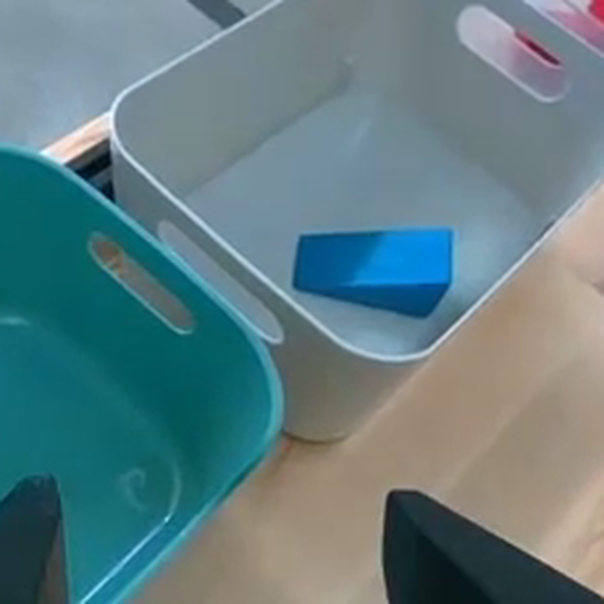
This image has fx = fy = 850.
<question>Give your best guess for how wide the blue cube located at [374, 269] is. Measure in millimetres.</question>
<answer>Approximately 32 millimetres.</answer>
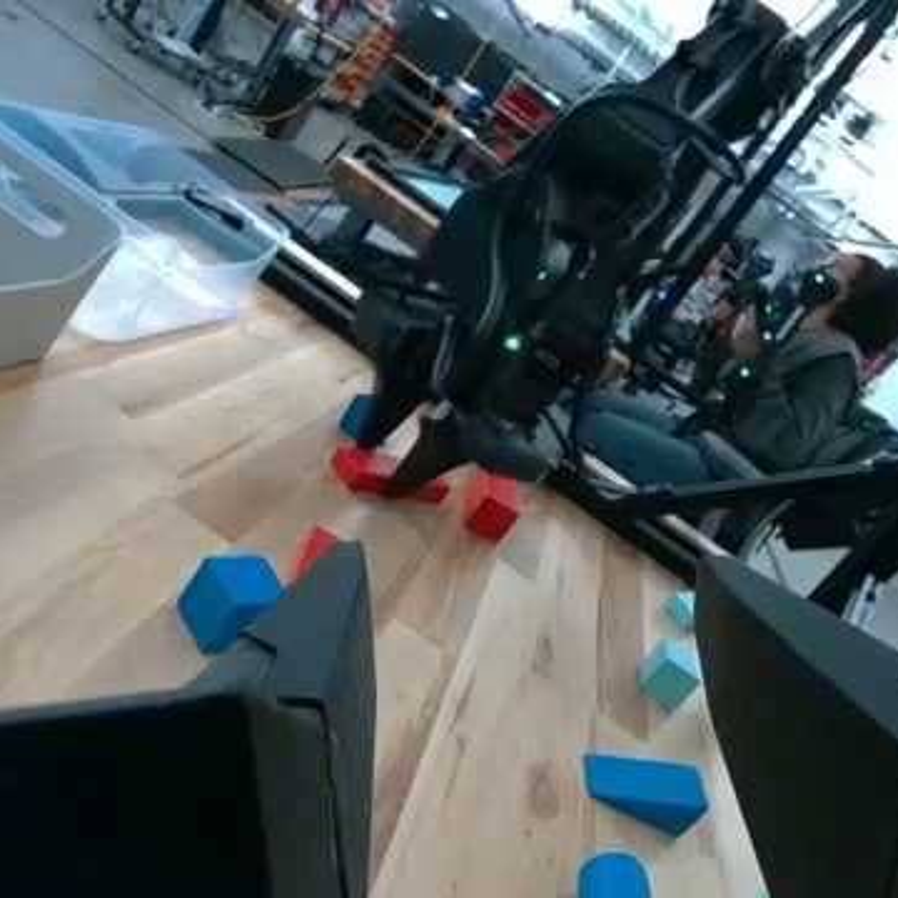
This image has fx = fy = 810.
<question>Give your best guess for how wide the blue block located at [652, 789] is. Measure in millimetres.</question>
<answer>Approximately 31 millimetres.</answer>
